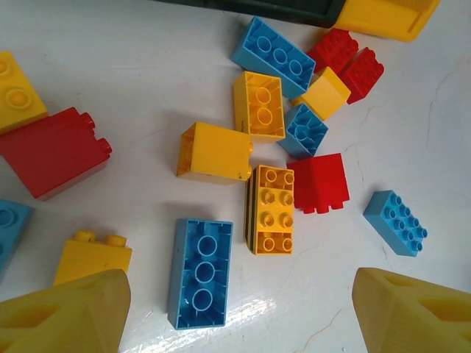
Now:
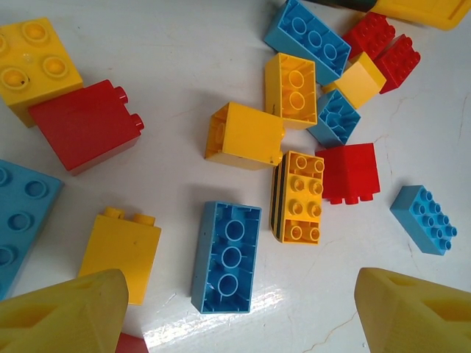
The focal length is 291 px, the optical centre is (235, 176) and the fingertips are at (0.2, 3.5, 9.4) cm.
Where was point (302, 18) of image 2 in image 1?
[267, 37]
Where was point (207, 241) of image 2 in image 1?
[180, 258]
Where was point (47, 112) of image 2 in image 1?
[12, 142]
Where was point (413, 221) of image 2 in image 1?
[385, 225]
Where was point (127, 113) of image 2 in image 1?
[94, 138]
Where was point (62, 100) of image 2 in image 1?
[27, 129]
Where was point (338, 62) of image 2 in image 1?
[304, 76]
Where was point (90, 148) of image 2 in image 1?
[57, 175]
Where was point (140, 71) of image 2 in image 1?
[108, 95]
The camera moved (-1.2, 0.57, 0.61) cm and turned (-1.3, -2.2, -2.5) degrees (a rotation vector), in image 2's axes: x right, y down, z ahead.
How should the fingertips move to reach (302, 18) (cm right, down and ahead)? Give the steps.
Match in image 1: (267, 37)
Lens distortion: small
With the camera's turn undone = (267, 37) rotated by (1.3, 2.2, 2.5) degrees = (285, 30)
Shift in x = 285 - 302 = -17 px
Pixels from centre = 285 - 235 = 50 px
Depth = (focal length · move right - pixels from centre · move ahead) / shift = (291 · (-1.2) - 50 · 0.61) / (-17) = (-349.2 - 30.5) / (-17) = -379.7 / (-17) = 22.3 cm
Right of the camera = (x - centre x) · depth / focal length = (302 - 235) · 22.3 / 291 = 5.1 cm
Down from the camera = (y - centre y) · depth / focal length = (18 - 176) · 22.3 / 291 = -12.1 cm
From the fingertips = (right, down, depth) - fingertips = (5.1, -12.1, 22.3) - (0.2, 3.5, 9.4) = (4.9, -15.6, 12.9) cm
Is that point where the fingertips would close? no
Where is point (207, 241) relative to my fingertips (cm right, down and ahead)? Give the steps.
Match in image 1: (180, 258)
Lens distortion: small
With the camera's turn undone = (180, 258) rotated by (1.3, 2.2, 2.5) degrees = (188, 248)
Shift in x = 188 - 207 = -19 px
Pixels from centre = 188 - 235 = -47 px
Depth = (focal length · move right - pixels from centre · move ahead) / shift = (291 · (-1.2) - (-47) · 0.61) / (-19) = (-349.2 - (-28.67)) / (-19) = -320.53 / (-19) = 16.9 cm
Right of the camera = (x - centre x) · depth / focal length = (207 - 235) · 16.9 / 291 = -1.6 cm
Down from the camera = (y - centre y) · depth / focal length = (241 - 176) · 16.9 / 291 = 3.8 cm
From the fingertips = (right, down, depth) - fingertips = (-1.6, 3.8, 16.9) - (0.2, 3.5, 9.4) = (-1.8, 0.3, 7.5) cm
Is that point where the fingertips would close? no
